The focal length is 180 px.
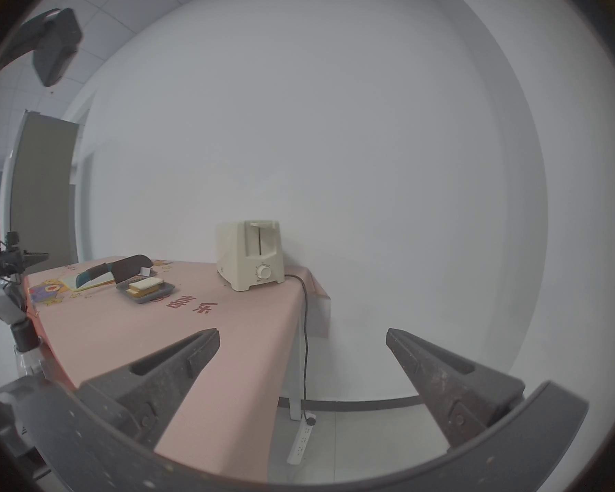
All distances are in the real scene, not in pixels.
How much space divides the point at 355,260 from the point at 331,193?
24.4 centimetres

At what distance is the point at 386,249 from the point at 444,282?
10.92 inches

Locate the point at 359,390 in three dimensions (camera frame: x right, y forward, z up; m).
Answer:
(0.233, 0.647, -0.645)

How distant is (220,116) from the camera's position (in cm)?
57.1

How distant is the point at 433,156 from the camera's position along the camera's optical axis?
518 millimetres

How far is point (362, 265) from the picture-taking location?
2.002 ft

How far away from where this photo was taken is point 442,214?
0.546 metres

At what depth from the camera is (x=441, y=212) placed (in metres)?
0.545

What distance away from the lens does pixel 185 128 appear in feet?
1.906

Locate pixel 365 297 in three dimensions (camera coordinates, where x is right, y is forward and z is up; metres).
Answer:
(0.210, 0.618, -0.188)

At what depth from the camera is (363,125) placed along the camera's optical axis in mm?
535

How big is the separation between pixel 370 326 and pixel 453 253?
1.376ft

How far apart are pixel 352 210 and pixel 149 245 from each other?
0.850 meters

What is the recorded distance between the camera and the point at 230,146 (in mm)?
587

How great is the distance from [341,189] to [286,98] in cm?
40.9

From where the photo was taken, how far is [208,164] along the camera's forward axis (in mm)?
592

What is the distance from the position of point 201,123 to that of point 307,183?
20.66 inches

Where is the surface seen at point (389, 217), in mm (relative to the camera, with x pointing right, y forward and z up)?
(289, 596, 101)
